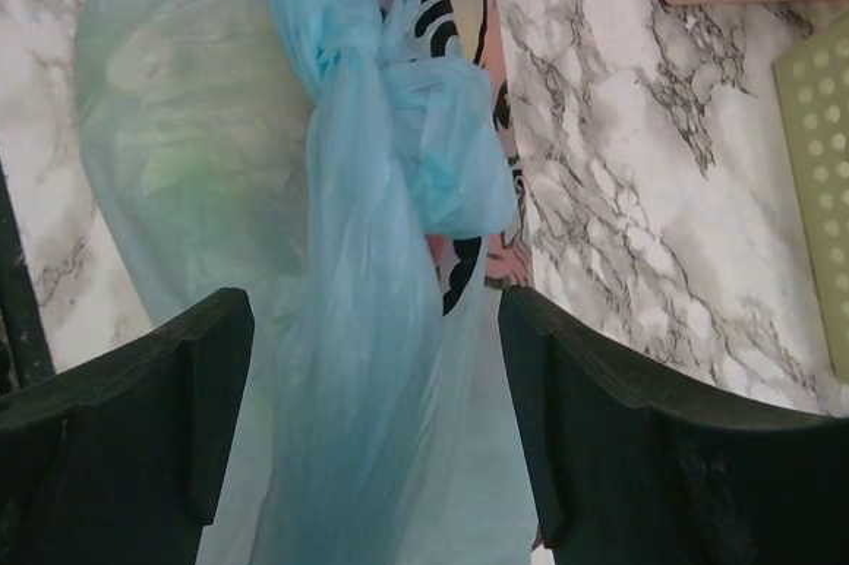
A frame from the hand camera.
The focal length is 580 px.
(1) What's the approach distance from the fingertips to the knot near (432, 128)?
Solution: ~1.5 inches
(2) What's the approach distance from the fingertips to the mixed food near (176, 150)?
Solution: ~3.6 inches
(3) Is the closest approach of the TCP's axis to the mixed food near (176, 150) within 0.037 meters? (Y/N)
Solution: N
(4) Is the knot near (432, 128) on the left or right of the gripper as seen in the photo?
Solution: right
